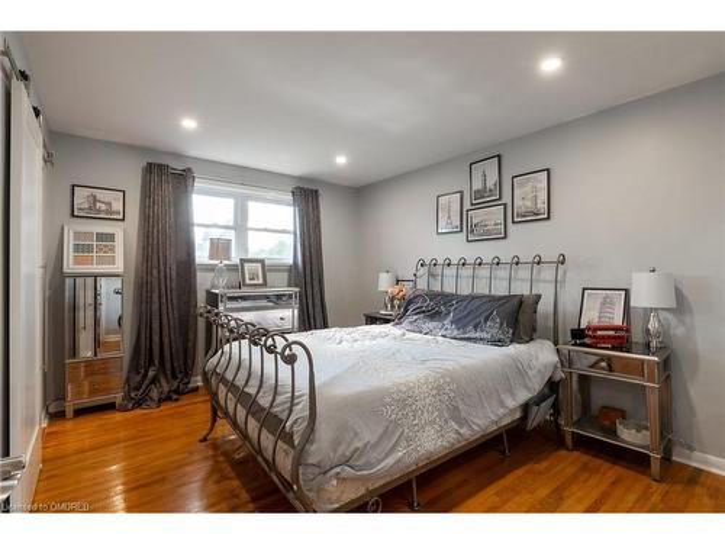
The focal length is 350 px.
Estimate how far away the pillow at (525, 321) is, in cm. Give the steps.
Opposite edges: (531, 293), (523, 343)
Physical span ≈ 37.7 cm
Span in the image = sqrt((531 - 523)^2 + (343 - 293)^2) = 51 px
Depth = focal length * physical span / span in the image = 350 * 37.7 / 51 = 258.7 cm
